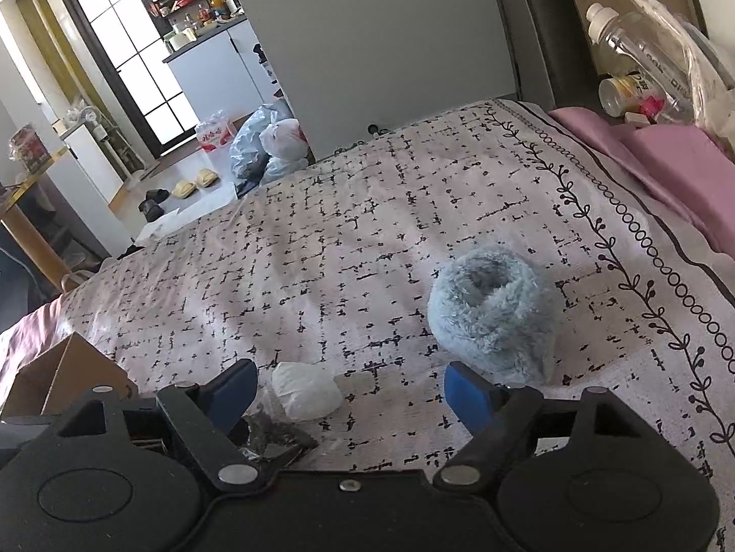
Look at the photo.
Prompt: Which one is more distant from the lens: the patterned bedspread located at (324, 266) or the white plastic bag located at (307, 392)?
Response: patterned bedspread

Prompt: How far should the jaws open to grab the white plastic bag located at (307, 392) in centimetres? Just the number.
Response: 4.2

Prompt: How far is the fluffy blue roll from me, looking through this camera in centimetres? Just the number.
Response: 21.6

Prompt: Not the pixel distance, the real one: how far is the white plastic bag located at (307, 392) from the fluffy blue roll located at (493, 309) in centimetres? Just the number.
Response: 13.6

